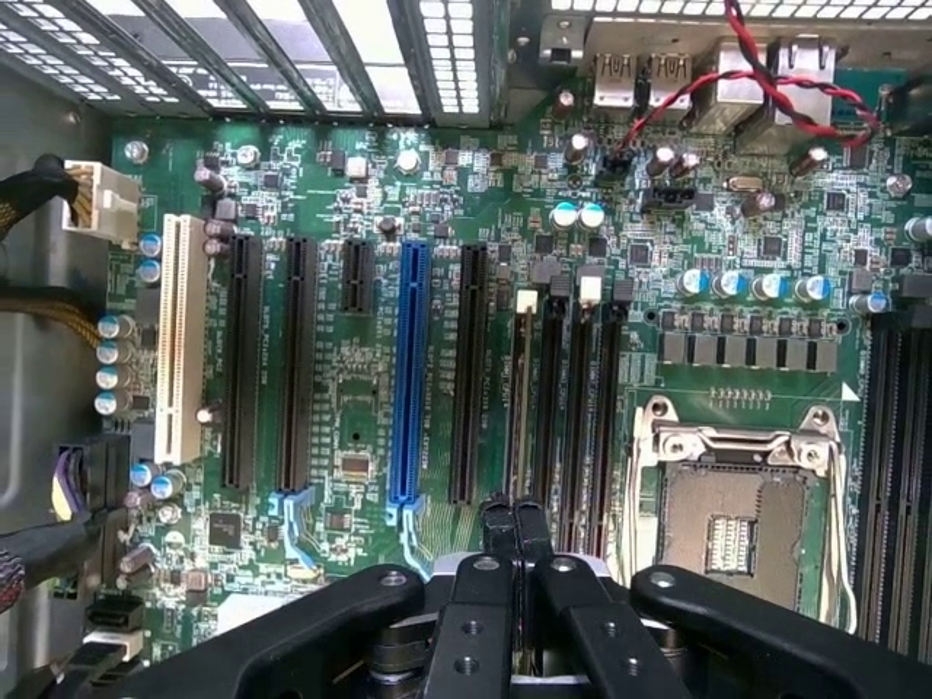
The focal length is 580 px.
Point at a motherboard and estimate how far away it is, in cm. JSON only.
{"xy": [399, 326], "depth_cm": 19.9}
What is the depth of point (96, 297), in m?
0.209
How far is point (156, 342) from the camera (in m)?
0.209
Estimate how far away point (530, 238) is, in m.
0.203
